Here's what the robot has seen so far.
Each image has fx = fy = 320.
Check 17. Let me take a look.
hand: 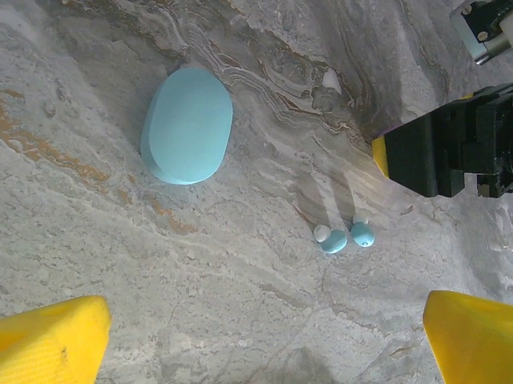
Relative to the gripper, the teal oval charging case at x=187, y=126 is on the left.
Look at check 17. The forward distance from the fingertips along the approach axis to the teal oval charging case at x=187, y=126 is 8.2 cm.
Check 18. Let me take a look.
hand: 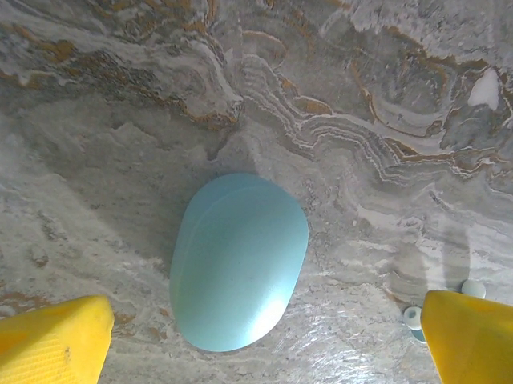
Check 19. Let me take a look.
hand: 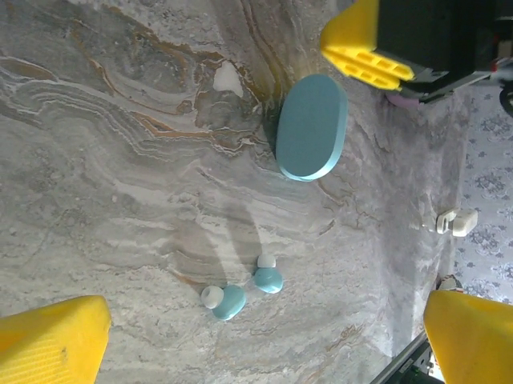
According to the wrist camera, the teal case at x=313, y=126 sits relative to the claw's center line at 2.8 cm up.
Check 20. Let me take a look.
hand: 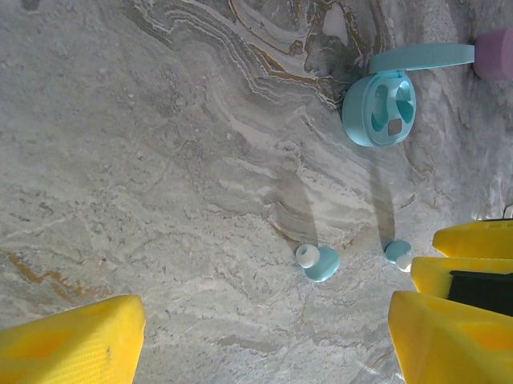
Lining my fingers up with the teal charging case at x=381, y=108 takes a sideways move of 6.4 cm right.
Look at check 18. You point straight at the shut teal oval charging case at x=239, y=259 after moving 0.8 cm left and 1.3 cm up.
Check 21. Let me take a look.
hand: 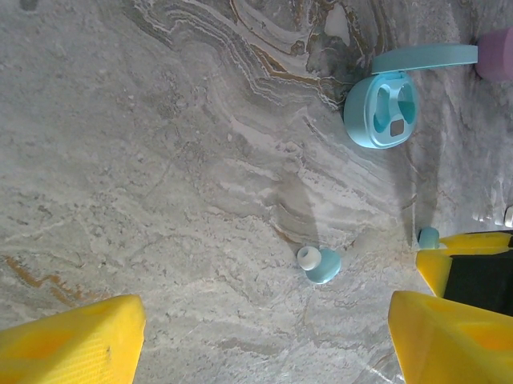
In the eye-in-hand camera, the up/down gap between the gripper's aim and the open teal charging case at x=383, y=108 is 3.9 cm up.
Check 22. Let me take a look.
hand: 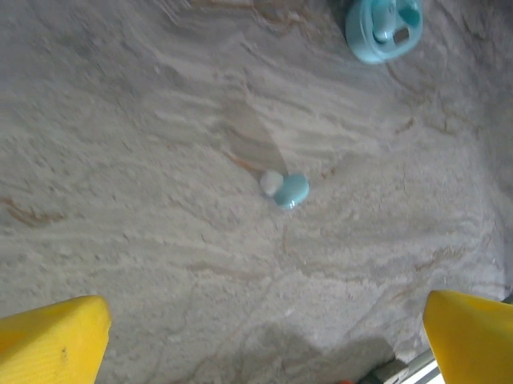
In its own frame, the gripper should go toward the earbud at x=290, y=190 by 1.4 cm right and 0.1 cm up.
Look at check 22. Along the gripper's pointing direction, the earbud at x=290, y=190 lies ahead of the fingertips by 8.2 cm.
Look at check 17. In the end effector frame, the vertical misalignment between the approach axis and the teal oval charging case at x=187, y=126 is 3.5 cm up.
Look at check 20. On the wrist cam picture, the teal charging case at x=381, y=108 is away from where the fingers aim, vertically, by 3.9 cm up.
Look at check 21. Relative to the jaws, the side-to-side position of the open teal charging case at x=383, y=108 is 6.5 cm right.
